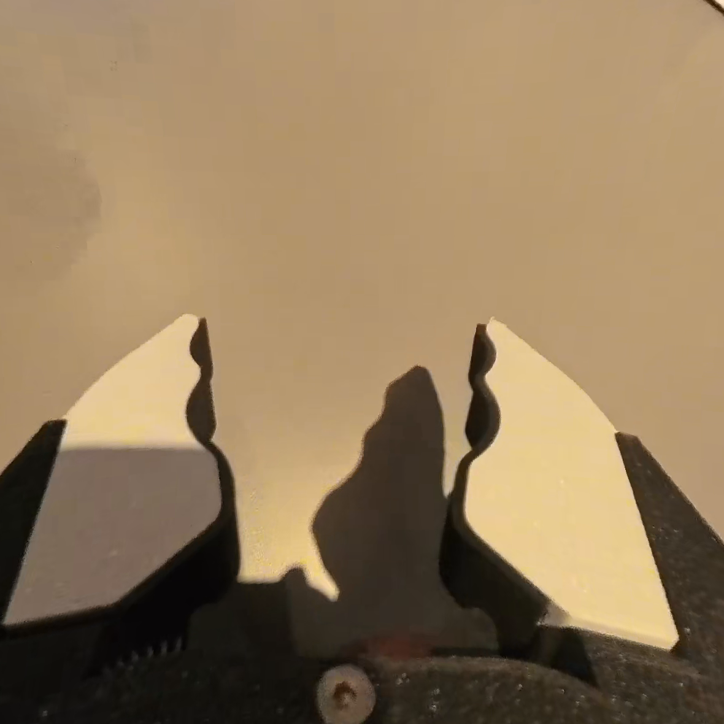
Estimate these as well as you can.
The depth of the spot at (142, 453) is 0.079m.
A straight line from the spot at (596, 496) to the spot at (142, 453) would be 0.071m long.
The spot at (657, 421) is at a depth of 0.191m.
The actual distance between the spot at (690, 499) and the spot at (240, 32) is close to 0.282m.
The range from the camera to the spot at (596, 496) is 0.076m.
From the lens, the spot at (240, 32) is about 0.239m away.
